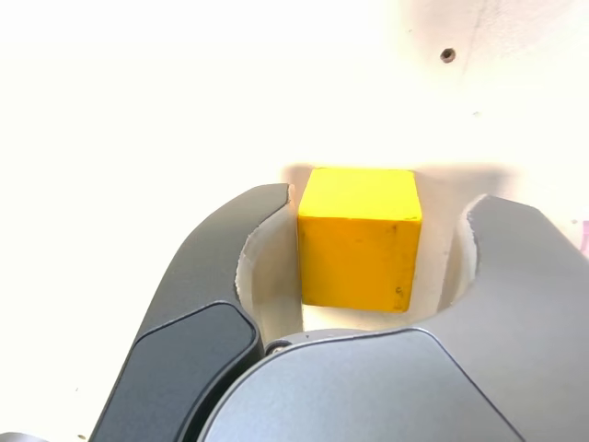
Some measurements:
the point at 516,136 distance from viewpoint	0.129 m
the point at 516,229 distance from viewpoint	0.082 m
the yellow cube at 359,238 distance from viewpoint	0.112 m
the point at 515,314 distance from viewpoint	0.063 m
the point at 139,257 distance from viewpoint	0.198 m
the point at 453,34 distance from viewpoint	0.116 m
